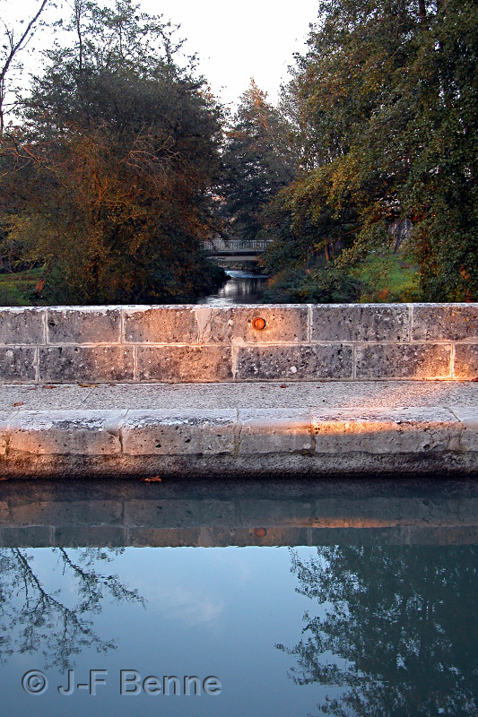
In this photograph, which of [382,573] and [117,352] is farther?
[117,352]

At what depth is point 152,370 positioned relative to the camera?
6.23m

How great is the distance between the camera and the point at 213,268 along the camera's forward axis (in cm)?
3422

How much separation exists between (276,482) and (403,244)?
9.60 m

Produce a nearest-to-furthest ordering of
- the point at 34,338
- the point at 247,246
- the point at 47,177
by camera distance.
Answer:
the point at 34,338
the point at 47,177
the point at 247,246

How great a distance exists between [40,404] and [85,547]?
1.70 meters

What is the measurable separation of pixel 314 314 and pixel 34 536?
3.24 m

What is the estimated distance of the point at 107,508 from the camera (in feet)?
15.1

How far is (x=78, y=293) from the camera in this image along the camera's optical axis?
1869 cm

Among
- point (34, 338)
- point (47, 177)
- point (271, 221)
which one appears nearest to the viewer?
point (34, 338)

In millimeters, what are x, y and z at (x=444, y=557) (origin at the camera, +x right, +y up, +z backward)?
(1230, -1189, -3918)

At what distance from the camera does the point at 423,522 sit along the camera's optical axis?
4391 millimetres

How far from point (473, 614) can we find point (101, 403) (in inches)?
130

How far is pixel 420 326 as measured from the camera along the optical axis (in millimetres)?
6191

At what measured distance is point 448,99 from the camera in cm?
1094

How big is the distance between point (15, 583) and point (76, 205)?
15.7 meters

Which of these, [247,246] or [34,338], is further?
[247,246]

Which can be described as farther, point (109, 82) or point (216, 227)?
point (216, 227)

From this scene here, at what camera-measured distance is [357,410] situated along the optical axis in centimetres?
517

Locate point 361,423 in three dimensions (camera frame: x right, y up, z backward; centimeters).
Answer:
(92, -49, -490)

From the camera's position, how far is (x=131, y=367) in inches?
245

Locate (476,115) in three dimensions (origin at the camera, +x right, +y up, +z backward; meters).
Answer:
(3.76, 3.85, -10.36)

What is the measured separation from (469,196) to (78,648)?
10.0 meters
